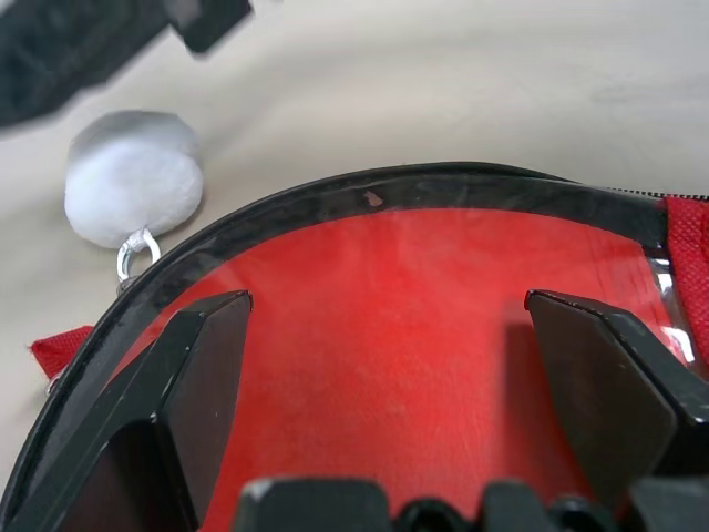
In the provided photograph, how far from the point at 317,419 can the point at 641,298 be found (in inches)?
3.42

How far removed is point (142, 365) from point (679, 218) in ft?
0.452

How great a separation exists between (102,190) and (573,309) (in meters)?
0.155

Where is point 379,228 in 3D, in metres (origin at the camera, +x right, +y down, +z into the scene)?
(0.008, -0.013, 0.138)

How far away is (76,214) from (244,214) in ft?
0.209

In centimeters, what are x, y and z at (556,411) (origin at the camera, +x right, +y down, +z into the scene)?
(4.1, 2.9, 8.8)

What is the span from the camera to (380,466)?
0.094 meters

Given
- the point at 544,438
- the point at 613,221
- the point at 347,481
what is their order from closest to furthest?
the point at 347,481 < the point at 544,438 < the point at 613,221

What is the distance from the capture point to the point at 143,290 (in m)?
0.131

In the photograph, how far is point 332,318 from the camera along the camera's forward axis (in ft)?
0.389

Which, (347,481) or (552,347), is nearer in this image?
(347,481)

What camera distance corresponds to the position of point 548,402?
3.75 inches

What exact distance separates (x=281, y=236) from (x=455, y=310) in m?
0.060

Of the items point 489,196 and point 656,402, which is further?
point 489,196

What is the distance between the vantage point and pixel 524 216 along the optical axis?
0.133m

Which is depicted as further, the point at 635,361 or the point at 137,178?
the point at 137,178

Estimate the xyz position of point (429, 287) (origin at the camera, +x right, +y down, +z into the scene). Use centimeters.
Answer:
(2.1, 0.5, 12.1)

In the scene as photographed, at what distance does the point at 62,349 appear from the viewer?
142mm

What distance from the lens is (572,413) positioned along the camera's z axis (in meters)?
0.082

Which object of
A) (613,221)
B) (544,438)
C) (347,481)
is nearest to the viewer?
(347,481)

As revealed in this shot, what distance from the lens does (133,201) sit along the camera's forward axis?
0.159m

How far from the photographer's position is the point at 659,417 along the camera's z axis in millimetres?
61

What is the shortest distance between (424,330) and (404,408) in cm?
2.1
